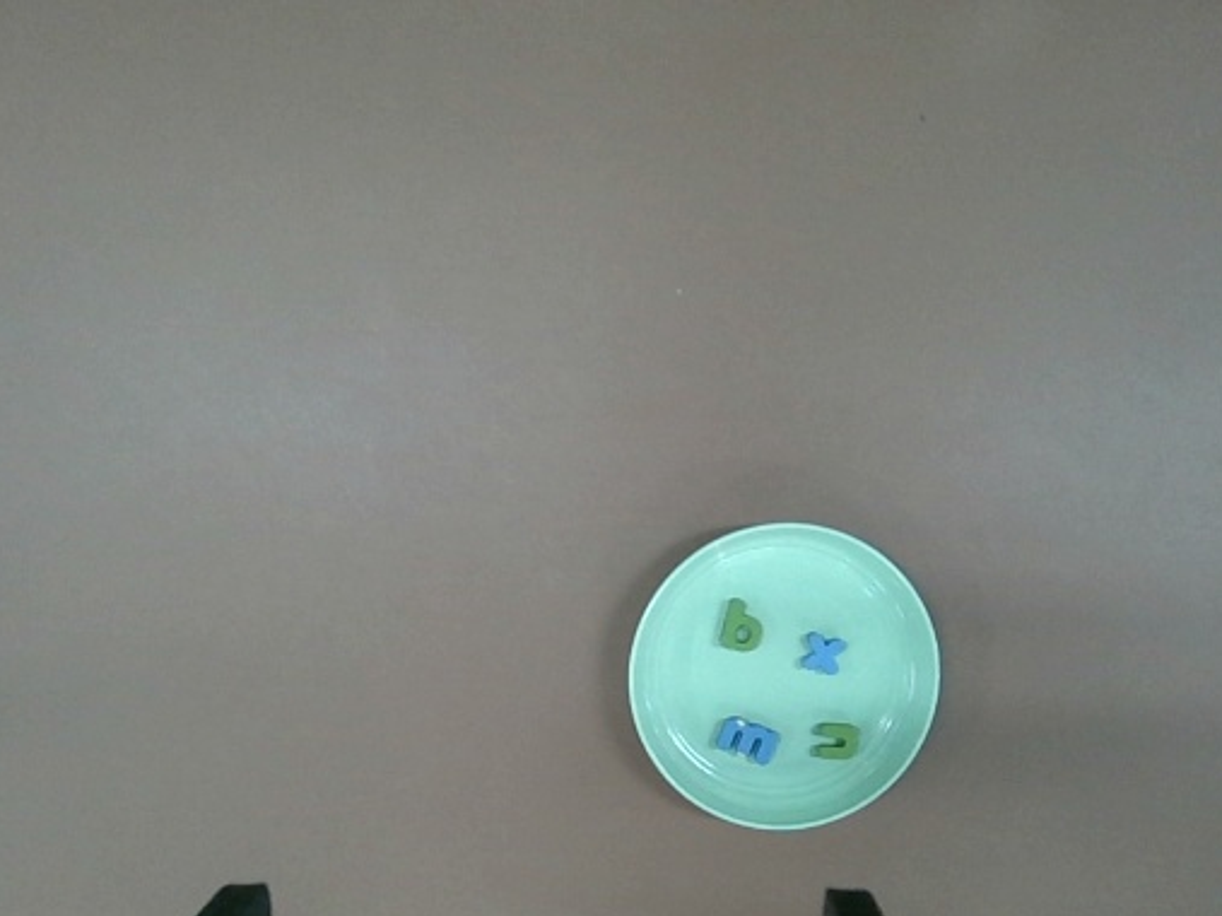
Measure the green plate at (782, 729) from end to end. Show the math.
Physical span ≈ 19.9 cm
Endpoints: (630, 676), (938, 676)
Span in the image = 938 − 630 = 308 px
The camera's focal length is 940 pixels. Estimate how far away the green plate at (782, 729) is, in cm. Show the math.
Distance = focal length × physical span ÷ span in the image = 940 × 19.9 ÷ 308 = 60.7 cm
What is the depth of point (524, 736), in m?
0.630
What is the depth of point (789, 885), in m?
0.641
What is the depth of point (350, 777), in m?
0.632
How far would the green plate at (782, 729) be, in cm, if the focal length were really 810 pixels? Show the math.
Distance = focal length × physical span ÷ span in the image = 810 × 19.9 ÷ 308 = 52.3 cm
